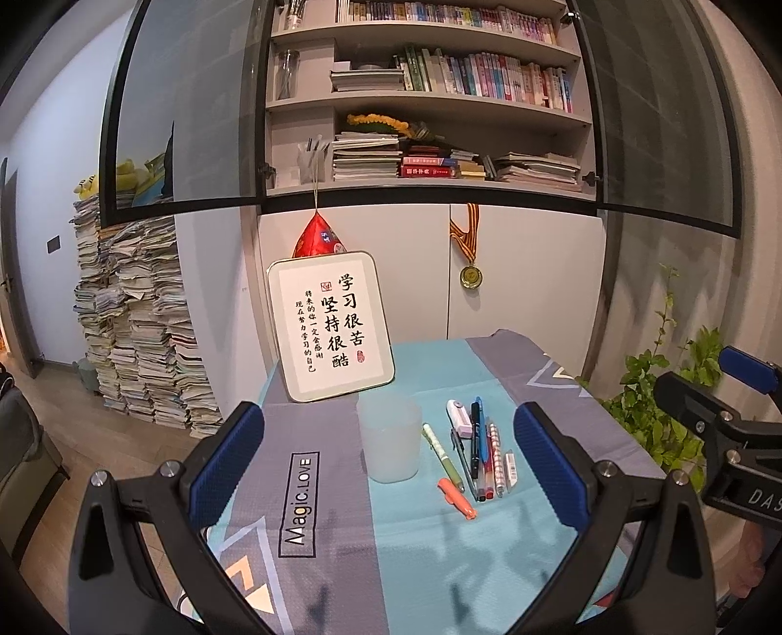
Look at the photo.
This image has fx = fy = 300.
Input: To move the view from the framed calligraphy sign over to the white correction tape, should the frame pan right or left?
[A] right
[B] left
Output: A
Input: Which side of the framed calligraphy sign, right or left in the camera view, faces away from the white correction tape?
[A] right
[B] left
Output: B
